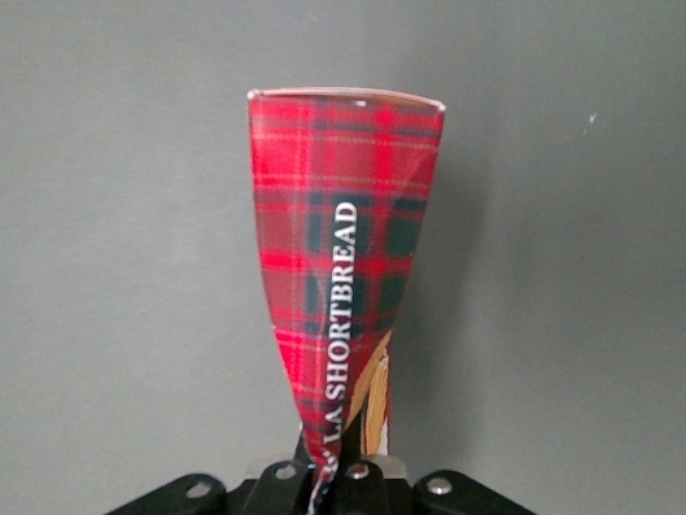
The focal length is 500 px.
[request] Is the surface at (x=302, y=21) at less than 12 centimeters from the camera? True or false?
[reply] False
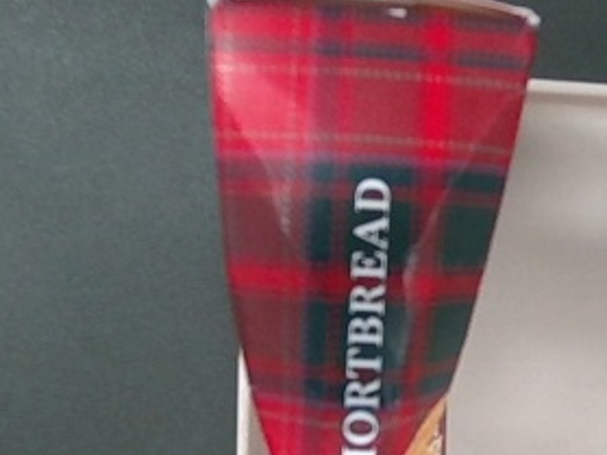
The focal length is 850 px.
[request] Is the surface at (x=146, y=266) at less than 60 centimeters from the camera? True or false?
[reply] True
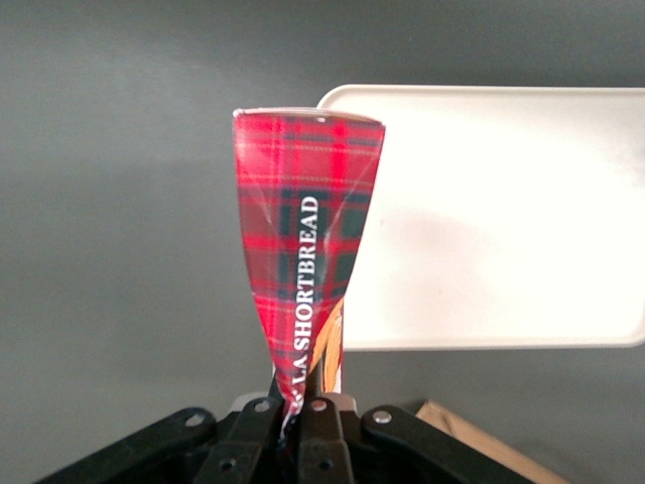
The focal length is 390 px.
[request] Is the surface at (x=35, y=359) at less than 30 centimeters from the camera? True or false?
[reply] False
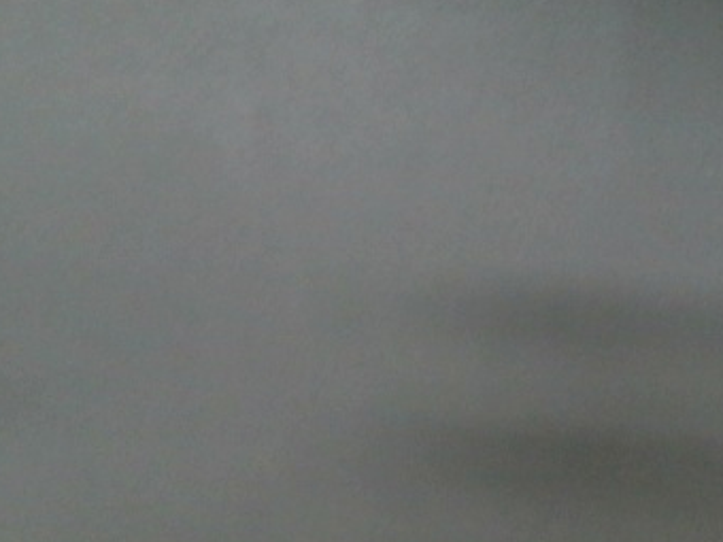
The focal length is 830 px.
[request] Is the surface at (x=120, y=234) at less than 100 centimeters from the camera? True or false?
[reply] True
